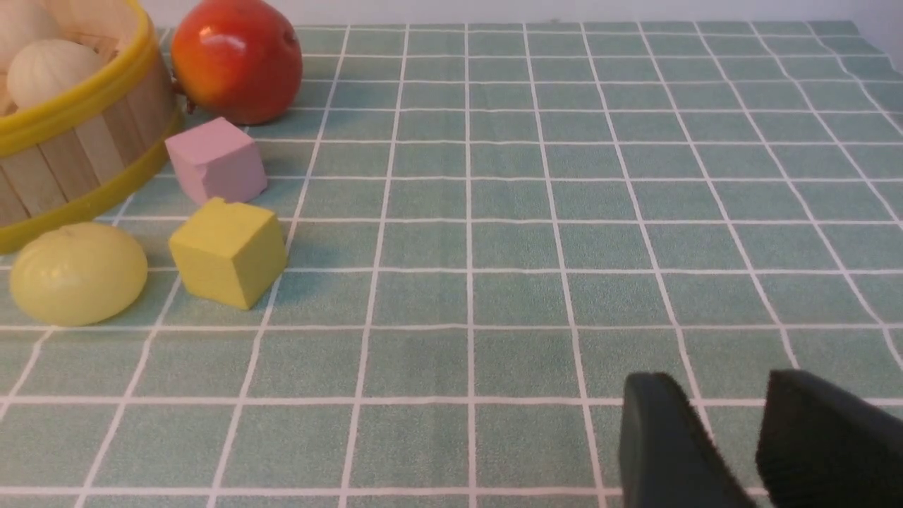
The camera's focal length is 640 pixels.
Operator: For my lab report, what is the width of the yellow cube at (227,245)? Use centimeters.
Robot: It's about 5.4cm across.
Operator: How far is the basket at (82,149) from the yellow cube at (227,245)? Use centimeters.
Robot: That's roughly 11.7cm.
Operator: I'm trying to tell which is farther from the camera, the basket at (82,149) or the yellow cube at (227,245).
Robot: The basket, I'd say.
